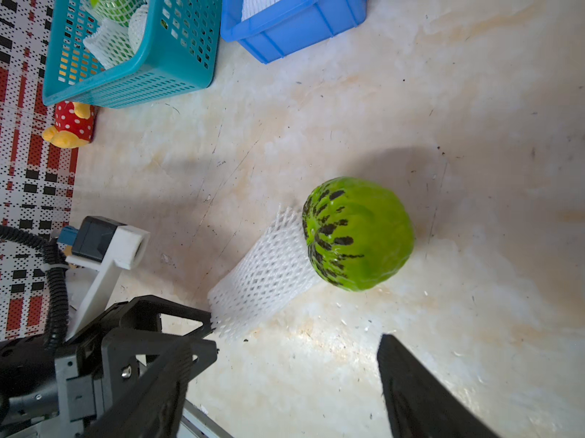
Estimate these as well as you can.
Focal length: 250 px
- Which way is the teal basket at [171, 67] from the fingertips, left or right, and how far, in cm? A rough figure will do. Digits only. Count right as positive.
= -13
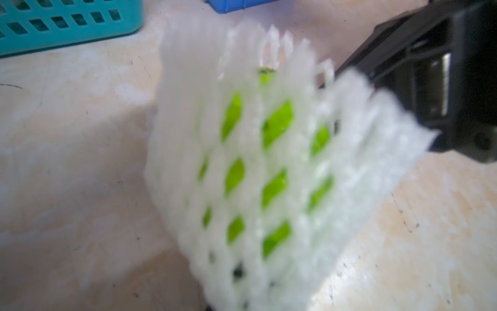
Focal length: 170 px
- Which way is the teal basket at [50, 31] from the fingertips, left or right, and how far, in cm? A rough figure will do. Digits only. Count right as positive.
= -13
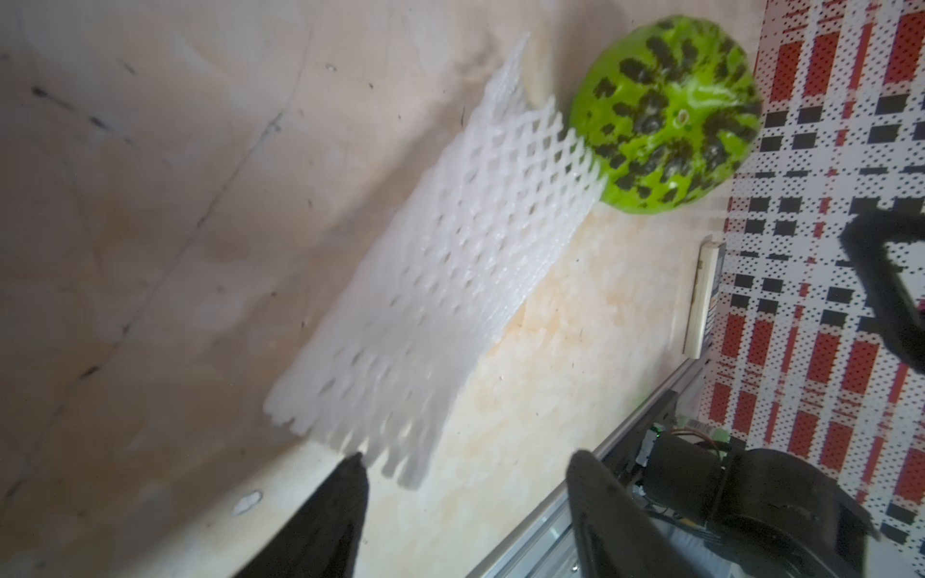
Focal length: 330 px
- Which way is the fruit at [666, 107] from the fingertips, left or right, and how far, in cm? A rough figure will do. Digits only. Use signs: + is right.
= 8
